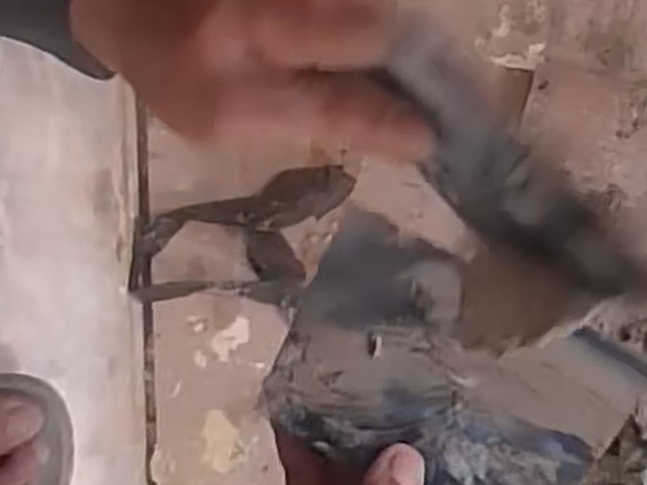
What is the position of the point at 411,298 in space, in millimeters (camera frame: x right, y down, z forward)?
(38, 24, 364)

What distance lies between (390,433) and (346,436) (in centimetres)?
1.8

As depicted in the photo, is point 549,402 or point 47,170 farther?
point 47,170

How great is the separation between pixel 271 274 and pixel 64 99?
229mm

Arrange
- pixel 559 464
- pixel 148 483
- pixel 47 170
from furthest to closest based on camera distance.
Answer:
pixel 148 483 → pixel 47 170 → pixel 559 464

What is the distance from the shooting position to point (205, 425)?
0.77 m

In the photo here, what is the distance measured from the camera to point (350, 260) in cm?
36.9

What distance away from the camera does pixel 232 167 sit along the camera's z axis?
79.3 cm

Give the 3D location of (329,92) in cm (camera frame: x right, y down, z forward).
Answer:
(0.2, -4.6, 26.5)

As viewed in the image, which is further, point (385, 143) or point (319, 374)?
point (319, 374)

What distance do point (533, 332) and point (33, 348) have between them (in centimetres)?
42.9

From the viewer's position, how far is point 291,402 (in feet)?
1.17

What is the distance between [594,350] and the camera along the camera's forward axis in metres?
0.35

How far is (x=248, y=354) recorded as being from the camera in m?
0.77

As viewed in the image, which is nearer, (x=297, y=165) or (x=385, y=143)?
(x=385, y=143)

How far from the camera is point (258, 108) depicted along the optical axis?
0.882ft

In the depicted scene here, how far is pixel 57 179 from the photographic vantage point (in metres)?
0.66

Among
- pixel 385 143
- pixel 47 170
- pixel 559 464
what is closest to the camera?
pixel 385 143

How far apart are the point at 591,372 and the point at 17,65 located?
1.433 feet

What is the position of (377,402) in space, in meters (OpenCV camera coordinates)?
(0.023, 0.065, 0.353)

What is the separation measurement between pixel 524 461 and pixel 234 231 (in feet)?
1.61

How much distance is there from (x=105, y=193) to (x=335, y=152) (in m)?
0.20

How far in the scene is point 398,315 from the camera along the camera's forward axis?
1.187ft
